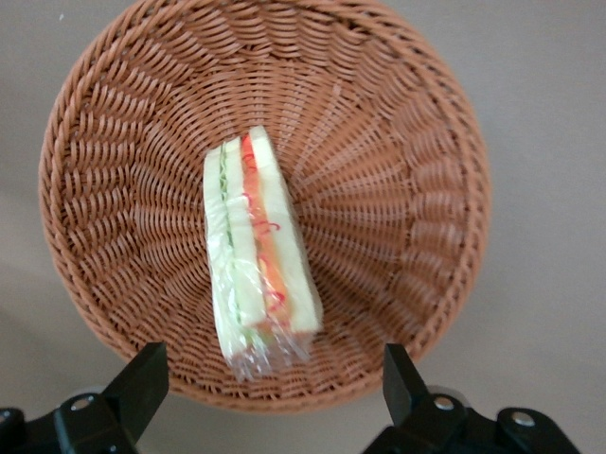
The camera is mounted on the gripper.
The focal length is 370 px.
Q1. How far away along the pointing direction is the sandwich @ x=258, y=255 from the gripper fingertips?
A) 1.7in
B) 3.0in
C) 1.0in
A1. A) 1.7in

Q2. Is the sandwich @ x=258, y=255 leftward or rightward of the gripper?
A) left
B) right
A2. A) left

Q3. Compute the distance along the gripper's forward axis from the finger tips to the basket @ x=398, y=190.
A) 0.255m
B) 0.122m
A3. B) 0.122m

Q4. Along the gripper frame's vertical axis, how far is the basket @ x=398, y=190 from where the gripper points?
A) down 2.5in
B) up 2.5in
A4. B) up 2.5in

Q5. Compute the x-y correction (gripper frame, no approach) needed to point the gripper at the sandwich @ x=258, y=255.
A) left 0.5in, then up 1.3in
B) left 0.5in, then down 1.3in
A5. A) left 0.5in, then up 1.3in

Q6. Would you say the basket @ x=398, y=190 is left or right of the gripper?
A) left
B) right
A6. B) right

